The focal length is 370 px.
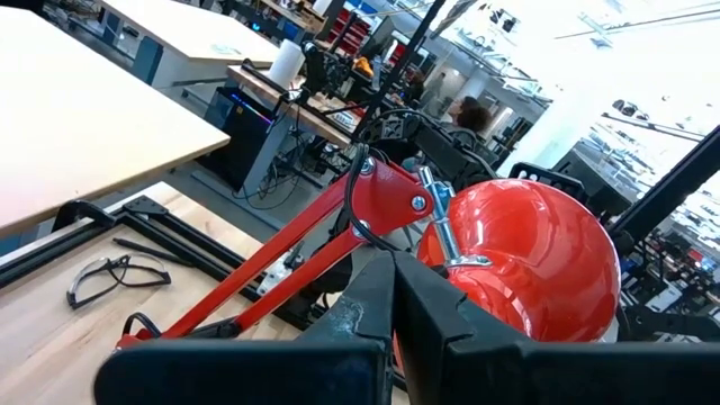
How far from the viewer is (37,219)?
1.928 feet

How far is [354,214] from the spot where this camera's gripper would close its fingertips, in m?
0.076

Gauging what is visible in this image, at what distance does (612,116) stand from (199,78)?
4.868 meters

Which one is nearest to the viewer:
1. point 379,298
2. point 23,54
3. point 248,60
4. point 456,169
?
point 379,298

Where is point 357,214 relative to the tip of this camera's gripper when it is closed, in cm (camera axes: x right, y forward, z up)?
(-1.3, 7.5, 1.5)

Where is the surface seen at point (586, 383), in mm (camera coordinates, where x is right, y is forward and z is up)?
(22, 35, -17)

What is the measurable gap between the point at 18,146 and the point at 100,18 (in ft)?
11.780

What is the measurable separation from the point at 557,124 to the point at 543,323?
5.283m

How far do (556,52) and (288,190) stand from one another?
4.205m

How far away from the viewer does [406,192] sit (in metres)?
0.180

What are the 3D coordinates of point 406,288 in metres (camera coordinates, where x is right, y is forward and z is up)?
(0.010, 0.083, -0.019)

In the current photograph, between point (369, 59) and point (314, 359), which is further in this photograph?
point (369, 59)

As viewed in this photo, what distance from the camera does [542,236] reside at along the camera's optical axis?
0.207 metres

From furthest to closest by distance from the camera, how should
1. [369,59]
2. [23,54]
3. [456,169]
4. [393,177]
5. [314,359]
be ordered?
1. [369,59]
2. [23,54]
3. [456,169]
4. [393,177]
5. [314,359]

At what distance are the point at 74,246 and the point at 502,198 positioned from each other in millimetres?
660

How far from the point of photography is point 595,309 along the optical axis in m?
0.201

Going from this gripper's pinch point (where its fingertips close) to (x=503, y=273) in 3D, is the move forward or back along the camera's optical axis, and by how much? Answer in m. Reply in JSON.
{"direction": "forward", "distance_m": 0.077}

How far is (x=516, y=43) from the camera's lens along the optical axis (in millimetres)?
5070

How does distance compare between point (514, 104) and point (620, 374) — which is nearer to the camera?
point (620, 374)

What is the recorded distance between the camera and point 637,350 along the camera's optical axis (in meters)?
0.034

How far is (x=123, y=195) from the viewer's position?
0.770 metres

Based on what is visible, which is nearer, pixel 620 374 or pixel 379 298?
pixel 620 374

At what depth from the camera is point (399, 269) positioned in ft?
0.296

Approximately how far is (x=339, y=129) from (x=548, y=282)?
2038 mm

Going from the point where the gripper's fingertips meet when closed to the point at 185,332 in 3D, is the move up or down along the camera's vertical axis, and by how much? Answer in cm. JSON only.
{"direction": "down", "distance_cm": 6.7}

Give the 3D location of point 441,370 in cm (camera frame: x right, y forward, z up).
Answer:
(1.4, 6.2, -2.8)

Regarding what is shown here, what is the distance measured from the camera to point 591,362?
34 millimetres
